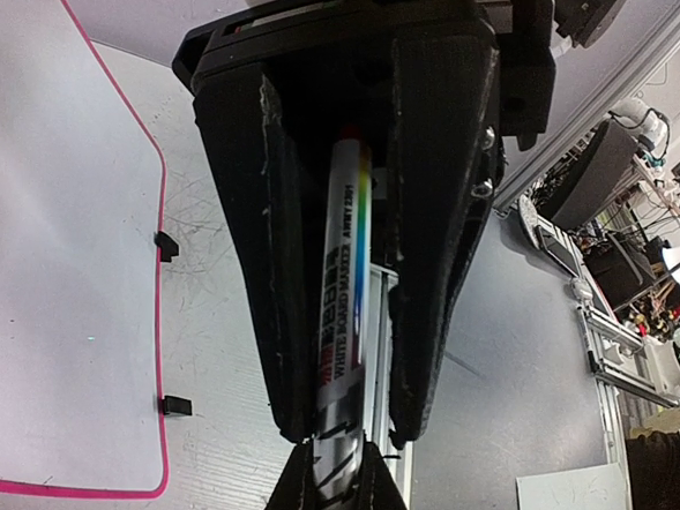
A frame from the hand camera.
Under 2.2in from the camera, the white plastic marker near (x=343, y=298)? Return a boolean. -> false
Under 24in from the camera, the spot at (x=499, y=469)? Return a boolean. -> true
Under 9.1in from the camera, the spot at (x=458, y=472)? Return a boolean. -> false
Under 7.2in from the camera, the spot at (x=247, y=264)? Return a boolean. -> true
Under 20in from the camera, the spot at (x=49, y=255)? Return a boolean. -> true
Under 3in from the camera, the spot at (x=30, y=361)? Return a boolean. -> false
